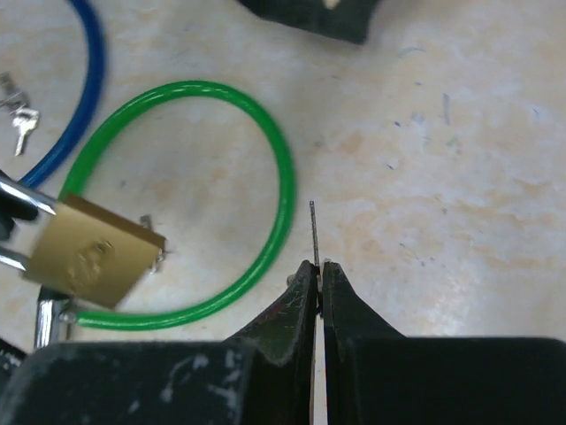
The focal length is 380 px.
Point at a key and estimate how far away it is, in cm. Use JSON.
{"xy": [26, 119], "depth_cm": 33.3}
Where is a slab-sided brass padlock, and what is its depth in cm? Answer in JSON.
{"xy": [95, 252], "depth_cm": 18.6}
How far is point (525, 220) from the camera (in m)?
0.283
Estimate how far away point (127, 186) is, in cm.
32.0
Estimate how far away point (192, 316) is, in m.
0.298
